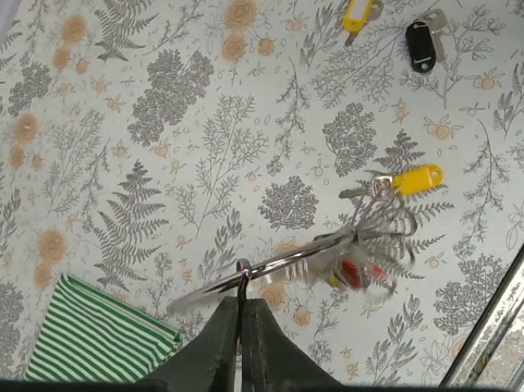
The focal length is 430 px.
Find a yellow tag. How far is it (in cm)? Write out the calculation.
Position in the image: (428, 175)
Edges: (395, 188), (442, 172)
Size in the image = √((442 − 395)² + (188 − 172)²) = 50 px
Physical size ≈ 4.6 cm
Distance from the camera = focal length × physical size ÷ size in the image = 430 × 4.6 ÷ 50 = 39.6 cm
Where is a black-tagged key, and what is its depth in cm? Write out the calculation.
Position in the image: (418, 38)
Edges: (415, 21), (426, 72)
Size in the image = √((426 − 415)² + (72 − 21)²) = 52 px
Physical size ≈ 5.0 cm
Distance from the camera = focal length × physical size ÷ size in the image = 430 × 5.0 ÷ 52 = 41.3 cm
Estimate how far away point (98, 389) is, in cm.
3.3
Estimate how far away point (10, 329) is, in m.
0.56
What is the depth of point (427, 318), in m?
0.39
